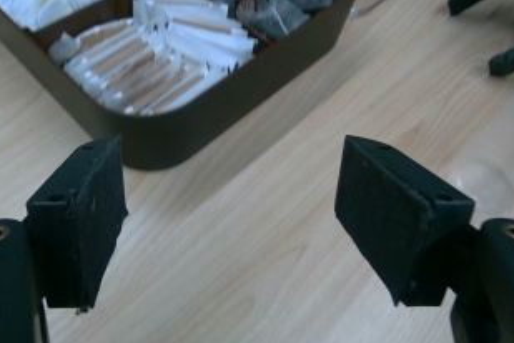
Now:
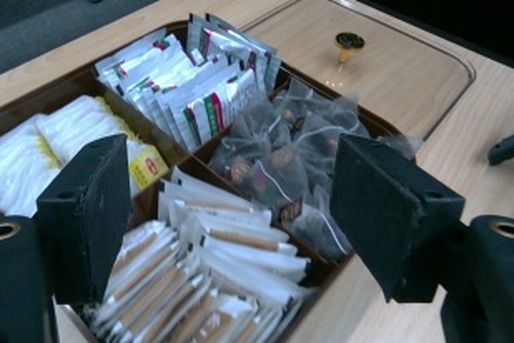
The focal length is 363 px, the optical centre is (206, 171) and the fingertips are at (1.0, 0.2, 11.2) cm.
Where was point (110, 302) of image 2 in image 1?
[84, 62]
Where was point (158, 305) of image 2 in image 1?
[124, 62]
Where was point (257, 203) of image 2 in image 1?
[216, 0]
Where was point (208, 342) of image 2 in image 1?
[163, 86]
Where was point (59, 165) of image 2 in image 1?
out of view
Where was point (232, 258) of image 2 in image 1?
[190, 37]
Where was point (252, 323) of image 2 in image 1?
[200, 74]
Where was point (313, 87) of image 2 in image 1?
out of view
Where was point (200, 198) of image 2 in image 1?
out of view
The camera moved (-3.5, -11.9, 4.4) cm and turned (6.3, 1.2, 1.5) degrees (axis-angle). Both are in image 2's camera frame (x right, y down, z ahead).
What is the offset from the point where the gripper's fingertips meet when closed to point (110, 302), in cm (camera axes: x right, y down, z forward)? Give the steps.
In image 1: (84, 62)
Lens distortion: small
Without the rotation = (84, 62) rotated by (-6.3, -1.2, -1.5) degrees = (77, 107)
Disparity in y = 107 - 302 = -195 px
Pixels from centre = 107 - 171 = -64 px
Depth = (focal length × move down - pixels from centre × move ahead) / disparity = (363 × (-11.9) - (-64) × 4.4) / (-195) = (-4319.7 - (-281.6)) / (-195) = -4038.1 / (-195) = 20.7 cm
Right of the camera = (x - centre x) × depth / focal length = (110 - 206) × 20.7 / 363 = -5.5 cm
Down from the camera = (y - centre y) × depth / focal length = (302 - 171) × 20.7 / 363 = 7.5 cm
Offset = (right, down, depth) - fingertips = (-5.5, 7.5, 20.7) - (1.0, 0.2, 11.2) = (-6.5, 7.3, 9.5) cm
Is that point where the fingertips would close? no
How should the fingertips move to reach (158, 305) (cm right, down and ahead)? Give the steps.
In image 1: (124, 62)
Lens distortion: small
Without the rotation = (124, 62) rotated by (-6.3, -1.2, -1.5) degrees = (116, 106)
Disparity in y = 106 - 305 = -199 px
Pixels from centre = 106 - 171 = -65 px
Depth = (focal length × move down - pixels from centre × move ahead) / disparity = (363 × (-11.9) - (-65) × 4.4) / (-199) = (-4319.7 - (-286)) / (-199) = -4033.7 / (-199) = 20.3 cm
Right of the camera = (x - centre x) × depth / focal length = (158 - 206) × 20.3 / 363 = -2.7 cm
Down from the camera = (y - centre y) × depth / focal length = (305 - 171) × 20.3 / 363 = 7.5 cm
Offset = (right, down, depth) - fingertips = (-2.7, 7.5, 20.3) - (1.0, 0.2, 11.2) = (-3.7, 7.3, 9.1) cm
Is that point where the fingertips would close? no
